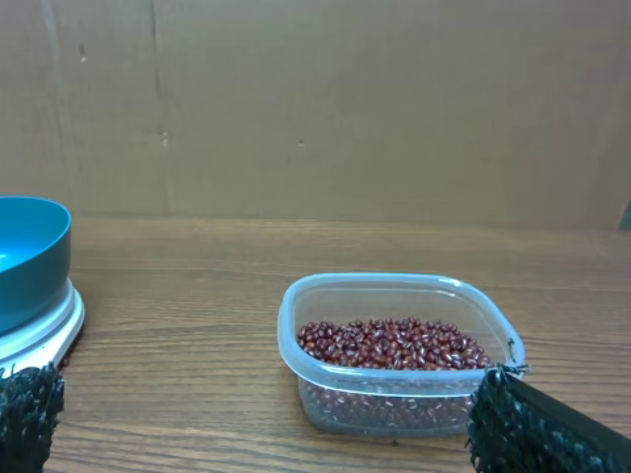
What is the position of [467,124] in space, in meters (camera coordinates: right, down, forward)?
(0.199, -0.149, 0.585)

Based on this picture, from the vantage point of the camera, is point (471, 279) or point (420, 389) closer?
point (420, 389)

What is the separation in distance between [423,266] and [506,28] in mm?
304

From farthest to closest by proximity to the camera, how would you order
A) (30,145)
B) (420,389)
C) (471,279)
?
1. (30,145)
2. (471,279)
3. (420,389)

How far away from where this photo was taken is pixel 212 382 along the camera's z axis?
13.19 inches

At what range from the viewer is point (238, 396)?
12.80 inches

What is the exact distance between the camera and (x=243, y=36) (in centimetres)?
52.3

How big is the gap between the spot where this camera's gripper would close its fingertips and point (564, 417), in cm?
5.5

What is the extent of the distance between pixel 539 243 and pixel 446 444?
388 millimetres

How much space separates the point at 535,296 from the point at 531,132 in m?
0.24

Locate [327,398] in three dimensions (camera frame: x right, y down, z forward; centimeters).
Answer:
(0.7, 10.3, 27.2)

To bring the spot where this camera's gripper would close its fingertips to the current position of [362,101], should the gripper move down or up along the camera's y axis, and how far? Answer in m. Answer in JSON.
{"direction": "up", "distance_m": 0.210}

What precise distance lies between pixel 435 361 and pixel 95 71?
1.739ft

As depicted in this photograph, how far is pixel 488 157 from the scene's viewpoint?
0.61 m

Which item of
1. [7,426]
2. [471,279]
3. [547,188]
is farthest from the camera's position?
[547,188]

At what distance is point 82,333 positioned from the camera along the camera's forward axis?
37.6cm

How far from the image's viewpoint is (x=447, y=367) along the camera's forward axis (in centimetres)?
29.6

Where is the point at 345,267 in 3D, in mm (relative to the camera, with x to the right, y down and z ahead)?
(34, 37, 515)

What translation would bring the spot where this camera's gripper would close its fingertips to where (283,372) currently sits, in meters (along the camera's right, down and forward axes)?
(-0.017, 0.078, 0.258)

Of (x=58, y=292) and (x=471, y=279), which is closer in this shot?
(x=58, y=292)

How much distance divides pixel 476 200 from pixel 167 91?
0.46 m

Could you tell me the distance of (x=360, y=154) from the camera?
23.50 inches

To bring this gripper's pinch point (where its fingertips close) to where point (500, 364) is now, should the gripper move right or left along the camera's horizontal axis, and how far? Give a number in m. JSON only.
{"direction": "right", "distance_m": 0.126}

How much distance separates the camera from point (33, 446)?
3.12 inches

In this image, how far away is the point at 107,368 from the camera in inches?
13.32

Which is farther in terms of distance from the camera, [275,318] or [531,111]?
[531,111]

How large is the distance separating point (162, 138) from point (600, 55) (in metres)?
0.56
